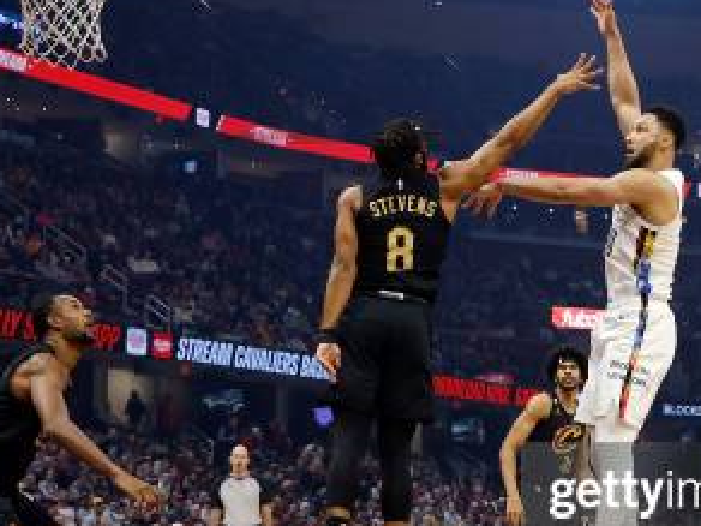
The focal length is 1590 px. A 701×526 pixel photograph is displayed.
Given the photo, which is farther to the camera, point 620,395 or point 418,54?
point 418,54

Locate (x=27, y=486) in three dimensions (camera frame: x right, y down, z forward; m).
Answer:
(-4.50, 3.11, 22.10)

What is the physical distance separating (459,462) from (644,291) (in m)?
30.7

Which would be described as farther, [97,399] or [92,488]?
[97,399]

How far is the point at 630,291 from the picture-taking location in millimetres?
8120

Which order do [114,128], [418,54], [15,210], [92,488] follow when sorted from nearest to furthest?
[92,488] < [15,210] < [114,128] < [418,54]

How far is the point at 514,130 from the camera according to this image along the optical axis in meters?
7.20

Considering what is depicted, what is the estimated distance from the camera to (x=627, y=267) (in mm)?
8120

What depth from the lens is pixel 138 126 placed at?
37331 mm

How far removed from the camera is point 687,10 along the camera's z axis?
45.9 m

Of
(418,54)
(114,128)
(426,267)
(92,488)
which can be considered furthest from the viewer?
(418,54)

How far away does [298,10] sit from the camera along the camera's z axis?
42793mm

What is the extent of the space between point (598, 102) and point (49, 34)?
3155cm

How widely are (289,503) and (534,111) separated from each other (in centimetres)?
2181

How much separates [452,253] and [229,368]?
583 inches

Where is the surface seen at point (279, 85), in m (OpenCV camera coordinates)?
(-1.78, -4.47, 40.43)

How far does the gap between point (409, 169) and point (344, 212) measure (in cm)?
36

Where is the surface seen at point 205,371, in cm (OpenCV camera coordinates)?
(-295, 219, 3223)

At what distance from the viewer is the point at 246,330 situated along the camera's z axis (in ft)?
109

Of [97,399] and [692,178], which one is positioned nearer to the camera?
[97,399]

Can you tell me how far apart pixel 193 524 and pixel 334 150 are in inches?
693

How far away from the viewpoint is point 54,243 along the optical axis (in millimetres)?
30682

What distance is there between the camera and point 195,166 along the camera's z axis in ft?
125
